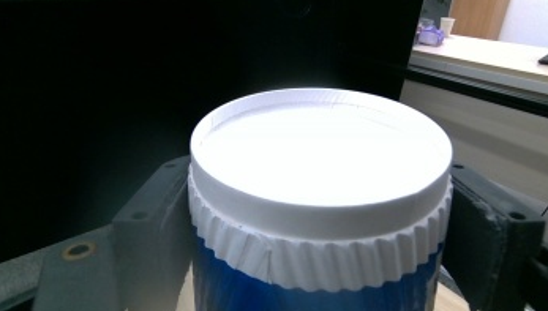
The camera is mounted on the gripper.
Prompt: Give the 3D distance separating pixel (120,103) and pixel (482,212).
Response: approx. 122.1 cm

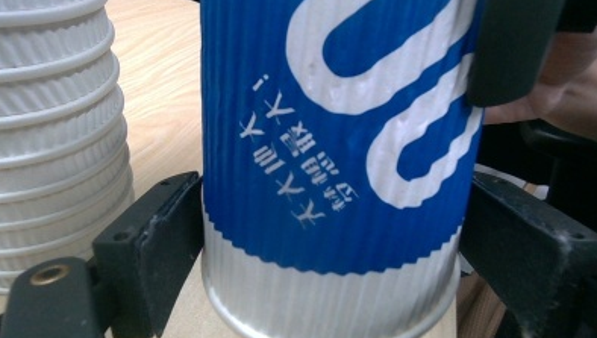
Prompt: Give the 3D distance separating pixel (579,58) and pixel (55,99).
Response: approx. 21.6 cm

